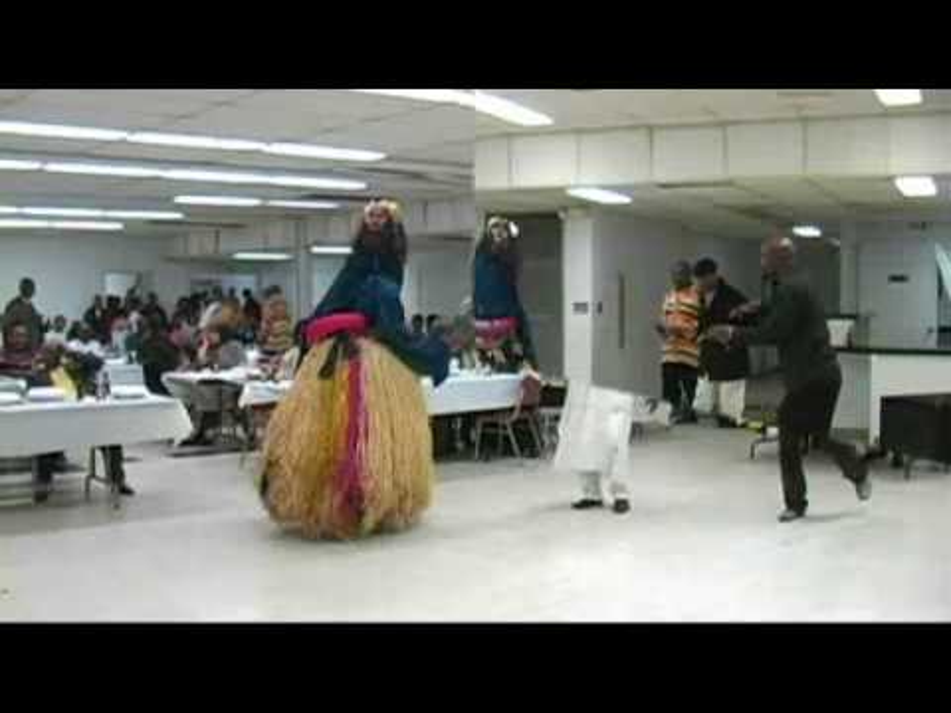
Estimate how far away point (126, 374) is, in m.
8.281
